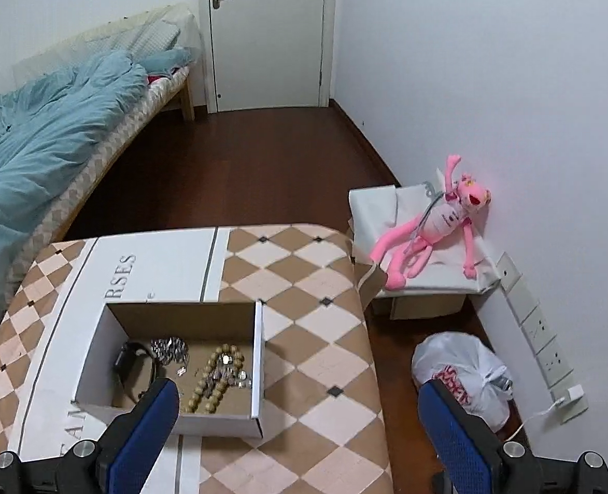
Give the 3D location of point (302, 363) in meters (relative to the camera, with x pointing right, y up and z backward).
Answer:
(-0.001, -0.126, -0.334)

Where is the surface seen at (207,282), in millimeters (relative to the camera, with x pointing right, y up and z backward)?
(-130, -46, -417)

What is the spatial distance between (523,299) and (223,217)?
43.01 inches

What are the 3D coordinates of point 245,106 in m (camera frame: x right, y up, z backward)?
(-0.445, 1.117, -2.310)

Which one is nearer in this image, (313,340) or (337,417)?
(337,417)

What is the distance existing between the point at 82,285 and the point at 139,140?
6.255 feet

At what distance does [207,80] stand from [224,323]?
7.560 ft

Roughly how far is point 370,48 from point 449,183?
1062mm

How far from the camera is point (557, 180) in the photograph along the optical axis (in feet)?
1.67

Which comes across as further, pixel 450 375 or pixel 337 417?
pixel 450 375

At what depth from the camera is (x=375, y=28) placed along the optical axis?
1320 millimetres

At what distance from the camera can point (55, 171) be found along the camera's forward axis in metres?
0.57

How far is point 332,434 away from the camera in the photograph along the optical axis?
27.3 centimetres

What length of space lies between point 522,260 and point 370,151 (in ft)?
3.83

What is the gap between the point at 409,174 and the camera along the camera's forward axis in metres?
1.25

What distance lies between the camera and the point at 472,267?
2.557ft

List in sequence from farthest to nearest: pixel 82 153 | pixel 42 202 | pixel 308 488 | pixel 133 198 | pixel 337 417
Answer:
pixel 133 198, pixel 82 153, pixel 42 202, pixel 337 417, pixel 308 488

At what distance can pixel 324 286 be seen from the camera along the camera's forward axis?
41.7 cm

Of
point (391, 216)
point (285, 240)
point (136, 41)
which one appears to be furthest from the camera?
point (136, 41)

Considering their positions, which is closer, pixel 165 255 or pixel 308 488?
pixel 308 488

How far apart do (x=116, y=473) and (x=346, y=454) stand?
26.5 centimetres

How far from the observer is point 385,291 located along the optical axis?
744 mm

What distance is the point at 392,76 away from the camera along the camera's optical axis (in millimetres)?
1260
